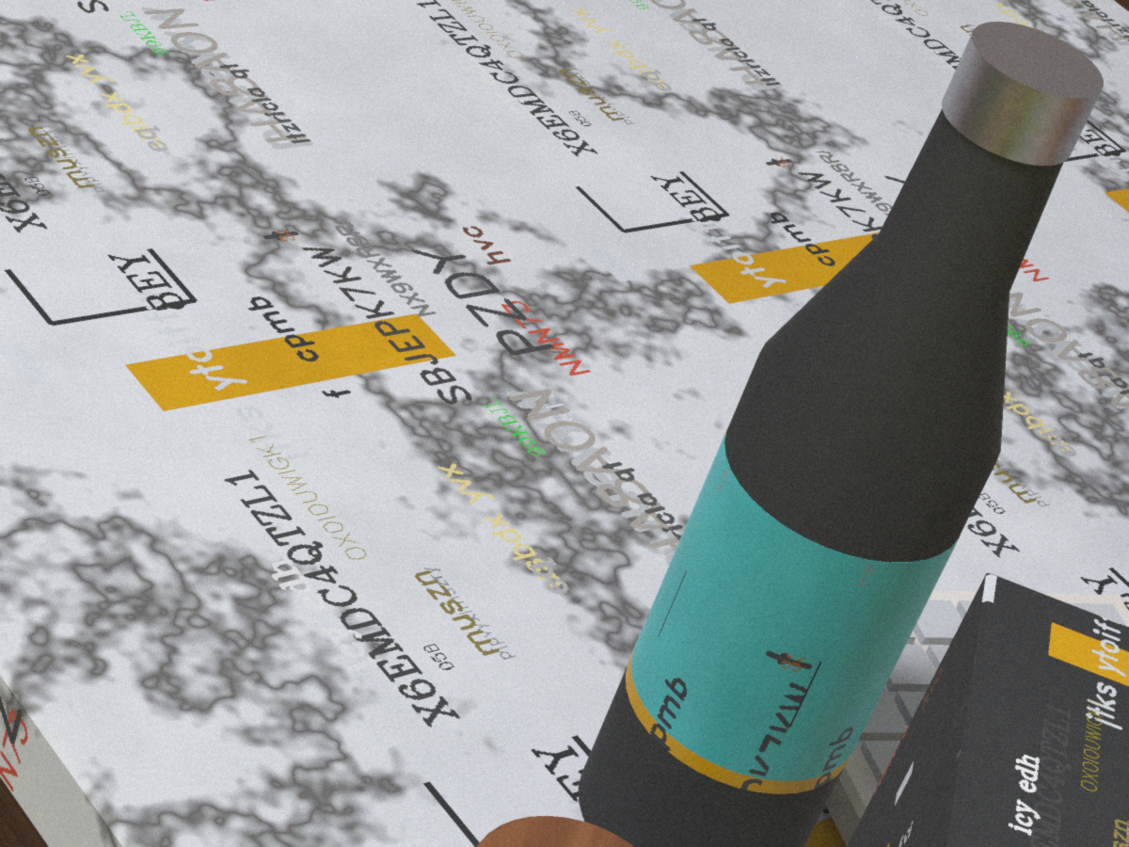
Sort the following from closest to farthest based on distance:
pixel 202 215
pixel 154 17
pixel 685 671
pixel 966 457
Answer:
1. pixel 966 457
2. pixel 685 671
3. pixel 202 215
4. pixel 154 17

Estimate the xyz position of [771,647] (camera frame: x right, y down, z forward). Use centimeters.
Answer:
(4.8, 5.2, 63.7)

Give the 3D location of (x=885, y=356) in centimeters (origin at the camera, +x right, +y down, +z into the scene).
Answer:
(7.1, -1.5, 60.1)

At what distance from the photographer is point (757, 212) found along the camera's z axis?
97.6cm

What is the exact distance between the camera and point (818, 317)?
61.4cm

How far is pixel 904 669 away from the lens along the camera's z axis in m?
0.758

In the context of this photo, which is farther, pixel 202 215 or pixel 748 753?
pixel 202 215

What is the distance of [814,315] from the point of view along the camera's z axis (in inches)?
24.24

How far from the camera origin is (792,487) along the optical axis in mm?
616

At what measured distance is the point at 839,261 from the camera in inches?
38.02

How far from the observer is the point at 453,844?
67.4 centimetres

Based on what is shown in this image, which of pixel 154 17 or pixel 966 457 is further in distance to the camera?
pixel 154 17

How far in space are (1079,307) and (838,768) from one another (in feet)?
1.193

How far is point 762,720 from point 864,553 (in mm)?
55

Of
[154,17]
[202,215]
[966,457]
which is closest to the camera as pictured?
[966,457]

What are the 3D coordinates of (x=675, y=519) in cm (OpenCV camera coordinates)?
(3.3, 2.9, 81.2)

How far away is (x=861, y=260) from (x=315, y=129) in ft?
1.175

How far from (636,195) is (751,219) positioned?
0.142 ft

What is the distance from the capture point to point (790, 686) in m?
0.642

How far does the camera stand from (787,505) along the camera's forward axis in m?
0.619

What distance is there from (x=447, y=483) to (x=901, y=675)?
14.2cm

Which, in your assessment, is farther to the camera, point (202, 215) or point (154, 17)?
point (154, 17)

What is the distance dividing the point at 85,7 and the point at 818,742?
429mm
